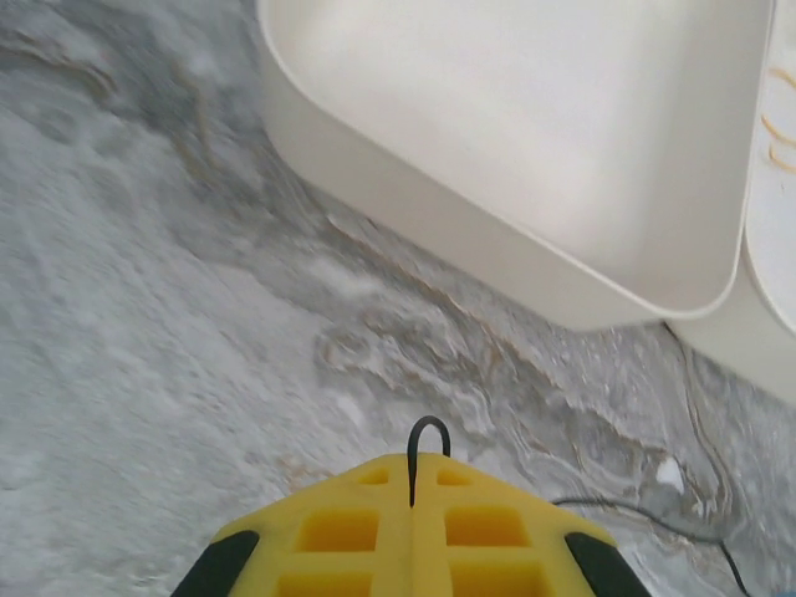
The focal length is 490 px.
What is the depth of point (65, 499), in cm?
18.6
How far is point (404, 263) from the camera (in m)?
0.264
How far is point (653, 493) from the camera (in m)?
0.282
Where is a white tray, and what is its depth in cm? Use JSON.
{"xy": [556, 146], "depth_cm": 32.1}
